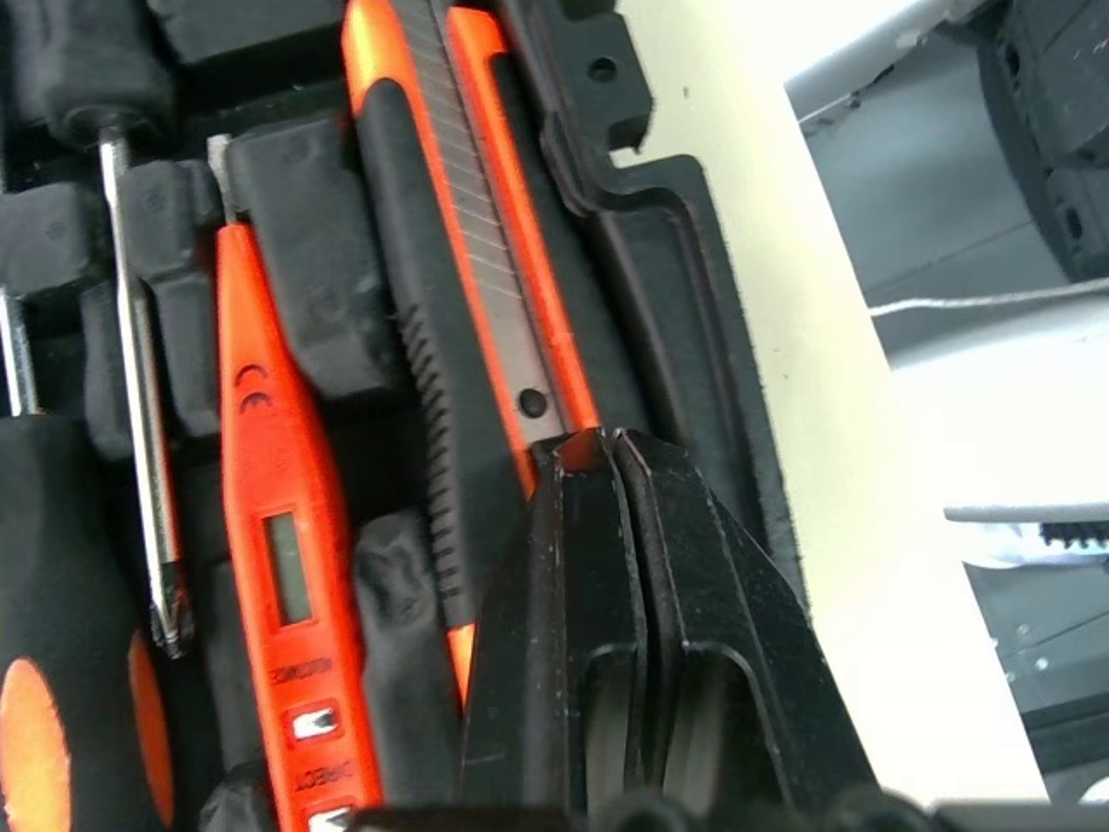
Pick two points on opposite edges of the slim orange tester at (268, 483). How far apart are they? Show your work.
Real size ≈ 1.7 cm
Endpoints: (224, 491), (337, 473)
Size in pixels = √((337 - 224)² + (491 - 473)²) = 114 px
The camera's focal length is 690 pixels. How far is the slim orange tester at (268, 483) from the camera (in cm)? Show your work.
Distance = focal length · real size / size in pixels = 690 · 1.7 / 114 = 10.3 cm
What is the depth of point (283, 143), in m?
0.117
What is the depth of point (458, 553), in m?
0.100
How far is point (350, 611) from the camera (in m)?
0.106
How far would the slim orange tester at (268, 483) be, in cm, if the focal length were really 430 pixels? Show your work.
Distance = focal length · real size / size in pixels = 430 · 1.7 / 114 = 6.4 cm
